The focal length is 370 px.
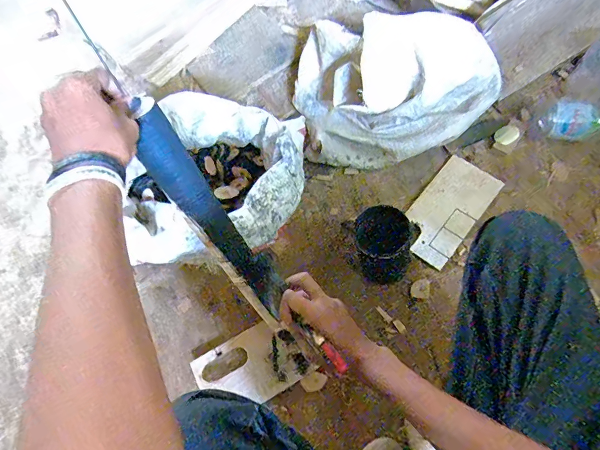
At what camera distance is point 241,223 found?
2.047 ft

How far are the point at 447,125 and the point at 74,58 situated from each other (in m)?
1.077

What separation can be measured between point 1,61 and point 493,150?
1414 millimetres

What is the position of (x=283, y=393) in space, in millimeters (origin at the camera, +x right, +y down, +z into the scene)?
(-29, 305, 681)

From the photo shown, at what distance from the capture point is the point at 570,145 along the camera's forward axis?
794mm

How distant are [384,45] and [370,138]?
0.195 m

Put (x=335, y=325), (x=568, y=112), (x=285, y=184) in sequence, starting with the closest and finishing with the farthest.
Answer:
1. (x=335, y=325)
2. (x=285, y=184)
3. (x=568, y=112)

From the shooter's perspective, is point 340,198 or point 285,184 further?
point 340,198

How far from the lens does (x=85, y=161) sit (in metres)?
0.301

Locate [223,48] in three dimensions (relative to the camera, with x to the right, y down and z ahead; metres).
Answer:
(-0.214, -0.503, 1.076)

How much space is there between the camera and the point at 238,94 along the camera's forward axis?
1032 millimetres

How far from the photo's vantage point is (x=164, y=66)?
105.6 cm

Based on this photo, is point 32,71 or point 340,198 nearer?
point 340,198

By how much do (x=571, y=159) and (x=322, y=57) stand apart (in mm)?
636

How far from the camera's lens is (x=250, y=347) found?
71.0 centimetres

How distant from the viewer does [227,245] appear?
522 millimetres

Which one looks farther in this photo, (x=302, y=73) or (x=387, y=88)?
(x=302, y=73)

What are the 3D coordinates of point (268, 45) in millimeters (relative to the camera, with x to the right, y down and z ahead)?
(-87, -507, 1059)

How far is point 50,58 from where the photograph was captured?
1.165 m

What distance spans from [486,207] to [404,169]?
0.199m

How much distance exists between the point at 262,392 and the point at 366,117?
1.999ft

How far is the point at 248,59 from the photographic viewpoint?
1049mm

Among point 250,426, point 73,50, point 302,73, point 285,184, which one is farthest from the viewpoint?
point 73,50
